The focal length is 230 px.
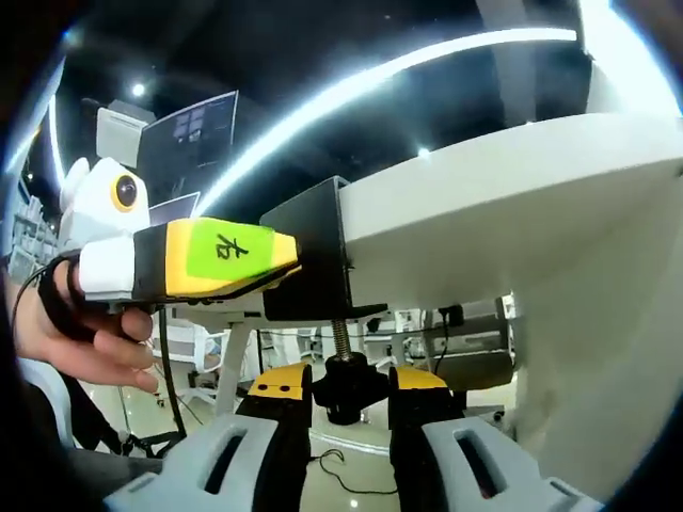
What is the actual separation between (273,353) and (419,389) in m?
2.64

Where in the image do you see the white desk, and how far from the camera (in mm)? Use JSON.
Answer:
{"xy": [512, 181], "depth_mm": 52}

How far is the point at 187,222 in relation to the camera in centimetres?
6.3

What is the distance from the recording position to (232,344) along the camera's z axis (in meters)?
0.56

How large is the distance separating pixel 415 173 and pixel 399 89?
2.80 meters

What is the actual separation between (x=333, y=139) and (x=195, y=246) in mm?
3179

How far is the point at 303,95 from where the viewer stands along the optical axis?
2.08 meters

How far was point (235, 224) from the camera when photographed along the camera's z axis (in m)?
0.07

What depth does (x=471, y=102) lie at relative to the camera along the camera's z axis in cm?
208.5

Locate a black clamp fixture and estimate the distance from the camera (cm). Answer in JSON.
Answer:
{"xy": [317, 240], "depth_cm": 8.6}

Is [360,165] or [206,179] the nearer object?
[206,179]

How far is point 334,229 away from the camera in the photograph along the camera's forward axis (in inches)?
3.27

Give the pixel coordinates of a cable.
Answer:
[338, 478]

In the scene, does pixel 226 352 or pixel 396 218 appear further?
pixel 226 352

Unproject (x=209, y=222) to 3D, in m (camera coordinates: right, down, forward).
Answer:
(-0.050, -0.012, 0.067)

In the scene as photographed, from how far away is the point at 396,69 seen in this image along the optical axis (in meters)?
1.43

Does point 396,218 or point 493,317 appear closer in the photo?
point 396,218

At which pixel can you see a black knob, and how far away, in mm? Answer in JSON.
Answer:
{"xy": [347, 393], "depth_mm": 92}

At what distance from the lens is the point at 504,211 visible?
2.37 inches

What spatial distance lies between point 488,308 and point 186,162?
161.4 cm

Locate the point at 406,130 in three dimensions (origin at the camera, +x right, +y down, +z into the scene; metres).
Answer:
(0.726, -1.720, 2.663)
